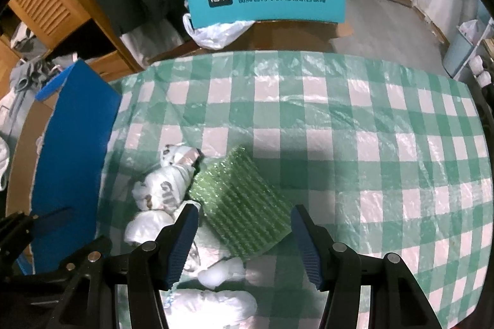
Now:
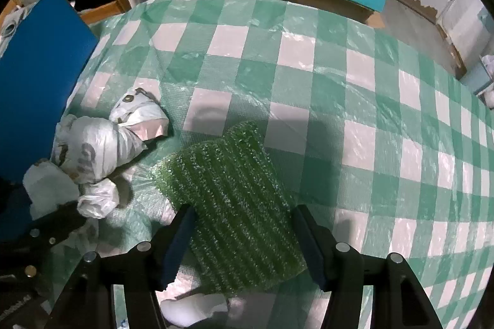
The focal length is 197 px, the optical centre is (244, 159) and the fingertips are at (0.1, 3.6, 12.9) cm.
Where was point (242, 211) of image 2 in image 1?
[244, 199]
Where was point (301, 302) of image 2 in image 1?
[300, 261]
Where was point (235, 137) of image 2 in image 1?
[232, 156]
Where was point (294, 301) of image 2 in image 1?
[294, 261]
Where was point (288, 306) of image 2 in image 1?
[289, 265]
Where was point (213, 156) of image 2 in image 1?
[221, 170]
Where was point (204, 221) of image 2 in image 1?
[222, 207]
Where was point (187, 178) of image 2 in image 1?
[209, 184]
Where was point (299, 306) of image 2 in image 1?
[299, 265]
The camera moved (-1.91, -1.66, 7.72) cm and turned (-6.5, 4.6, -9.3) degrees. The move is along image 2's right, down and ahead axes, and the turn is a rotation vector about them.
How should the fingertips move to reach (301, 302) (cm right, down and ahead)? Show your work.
In image 1: (300, 261)
Lens distortion: too large to triangulate
Estimated depth ≈ 11.0 cm
Right of the camera ≈ 4.1 cm
Down from the camera ≈ 10.4 cm
Offset = (right, down, depth) − fingertips = (4.1, 10.4, 11.0) − (0.1, 3.6, 12.9) = (4.0, 6.8, -1.9) cm
Between the fingers? no
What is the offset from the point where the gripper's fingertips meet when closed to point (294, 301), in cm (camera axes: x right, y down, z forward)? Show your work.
In image 1: (294, 261)
Lens distortion: too large to triangulate
Estimated depth ≈ 11.1 cm
Right of the camera ≈ 3.6 cm
Down from the camera ≈ 10.3 cm
Offset = (right, down, depth) − fingertips = (3.6, 10.3, 11.1) − (0.1, 3.6, 12.9) = (3.5, 6.7, -1.8) cm
Between the fingers? no
